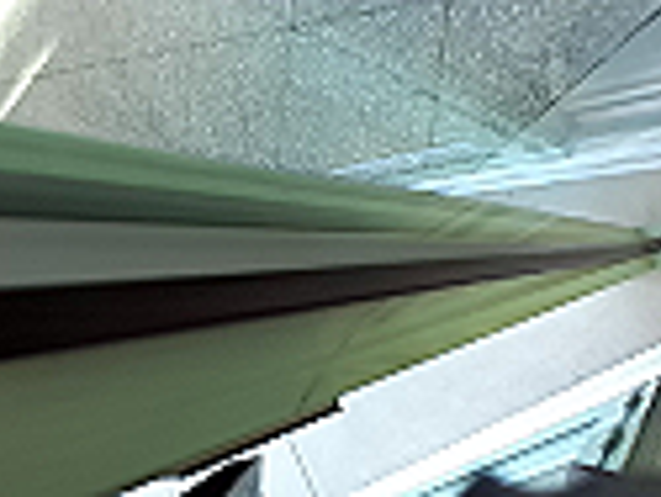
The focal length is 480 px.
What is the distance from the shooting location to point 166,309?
15.2 cm

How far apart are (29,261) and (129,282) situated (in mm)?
26

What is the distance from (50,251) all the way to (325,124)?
3.501 ft

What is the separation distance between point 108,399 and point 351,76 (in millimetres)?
1030

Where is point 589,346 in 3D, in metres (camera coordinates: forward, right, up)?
(0.933, 0.516, -0.195)

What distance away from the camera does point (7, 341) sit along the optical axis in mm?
121

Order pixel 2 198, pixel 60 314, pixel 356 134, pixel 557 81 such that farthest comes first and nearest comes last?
pixel 356 134, pixel 557 81, pixel 2 198, pixel 60 314

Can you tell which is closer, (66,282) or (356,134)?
(66,282)

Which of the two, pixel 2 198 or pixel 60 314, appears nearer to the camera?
pixel 60 314

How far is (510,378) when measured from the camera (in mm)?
1036

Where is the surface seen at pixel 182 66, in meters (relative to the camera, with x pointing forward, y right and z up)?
(1.291, -0.395, 0.489)

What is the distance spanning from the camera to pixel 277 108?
1199 mm

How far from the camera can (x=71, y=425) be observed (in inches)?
5.86

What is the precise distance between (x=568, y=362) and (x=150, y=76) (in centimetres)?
128.2

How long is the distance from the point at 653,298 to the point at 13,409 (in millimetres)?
998

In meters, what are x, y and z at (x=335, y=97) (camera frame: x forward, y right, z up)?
(1.122, 0.012, 0.355)

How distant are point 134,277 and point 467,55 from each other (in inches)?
38.90

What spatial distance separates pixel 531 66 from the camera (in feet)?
3.085

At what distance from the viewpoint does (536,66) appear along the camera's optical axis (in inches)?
36.87

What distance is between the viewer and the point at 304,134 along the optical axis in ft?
3.922

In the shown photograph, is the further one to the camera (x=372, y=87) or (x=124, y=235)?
(x=372, y=87)

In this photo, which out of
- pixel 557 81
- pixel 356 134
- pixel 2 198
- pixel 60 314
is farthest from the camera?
pixel 356 134

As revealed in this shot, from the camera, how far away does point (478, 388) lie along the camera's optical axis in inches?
42.35
